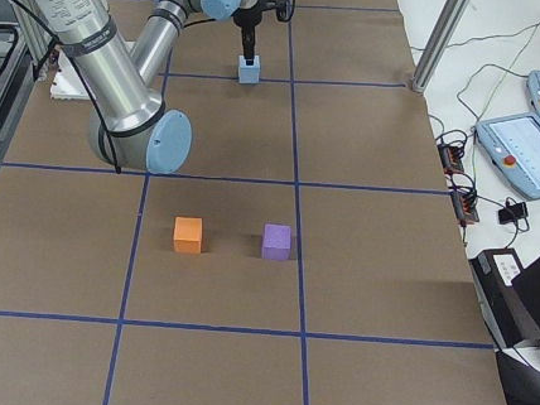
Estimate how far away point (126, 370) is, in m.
0.960
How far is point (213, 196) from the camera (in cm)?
120.8
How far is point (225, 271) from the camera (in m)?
1.087
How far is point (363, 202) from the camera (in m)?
1.198
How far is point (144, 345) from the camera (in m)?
0.990
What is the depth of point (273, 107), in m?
1.392
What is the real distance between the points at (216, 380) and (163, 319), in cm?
17.0
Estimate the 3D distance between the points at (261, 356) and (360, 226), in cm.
41.3
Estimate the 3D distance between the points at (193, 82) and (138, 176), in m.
0.388
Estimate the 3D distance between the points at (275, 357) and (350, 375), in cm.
15.4
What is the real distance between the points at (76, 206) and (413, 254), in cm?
83.6
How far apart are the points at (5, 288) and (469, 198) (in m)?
1.209
